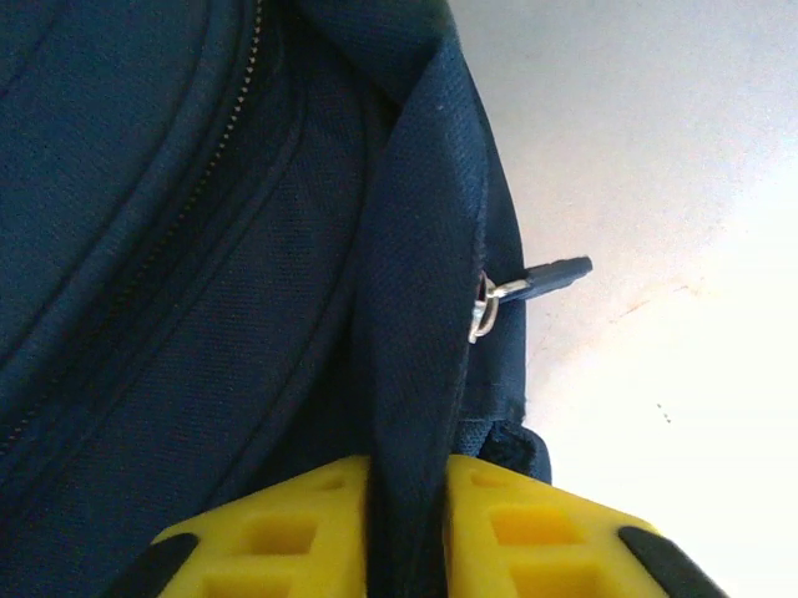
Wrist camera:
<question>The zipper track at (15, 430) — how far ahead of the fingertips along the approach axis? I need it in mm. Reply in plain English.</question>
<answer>Moving straight along its axis, the tool tip reaches the level of the zipper track at (15, 430) after 12mm.</answer>
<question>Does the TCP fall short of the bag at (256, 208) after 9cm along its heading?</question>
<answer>No.</answer>
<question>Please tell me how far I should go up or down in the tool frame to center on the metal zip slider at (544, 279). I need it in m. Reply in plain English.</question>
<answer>In the tool frame, the vertical correction needed to align with the metal zip slider at (544, 279) is 0.025m up.</answer>
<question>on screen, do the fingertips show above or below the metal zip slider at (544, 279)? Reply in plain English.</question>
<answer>The fingertips appear below the metal zip slider at (544, 279) in the picture.</answer>
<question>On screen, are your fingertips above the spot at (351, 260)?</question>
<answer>No.</answer>
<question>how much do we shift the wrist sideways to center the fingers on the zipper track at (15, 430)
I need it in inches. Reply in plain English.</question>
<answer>Laterally, the zipper track at (15, 430) lies away from the gripper tips by 3.3in left.</answer>
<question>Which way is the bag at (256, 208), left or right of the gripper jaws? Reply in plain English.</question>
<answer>To center on the bag at (256, 208), the arm must translate left.</answer>
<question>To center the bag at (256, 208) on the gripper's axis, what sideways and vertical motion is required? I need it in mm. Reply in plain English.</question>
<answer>To center the bag at (256, 208) on the tool axis, the gripper moves 36mm left and 41mm up.</answer>
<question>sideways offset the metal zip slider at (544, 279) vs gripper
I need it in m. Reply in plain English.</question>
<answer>Compared with the fingertips, the metal zip slider at (544, 279) sits off to the side by 0.033m right.</answer>
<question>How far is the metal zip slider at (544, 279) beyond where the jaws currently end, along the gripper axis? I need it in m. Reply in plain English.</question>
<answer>The approach depth from the fingertips to the metal zip slider at (544, 279) is about 0.039m.</answer>
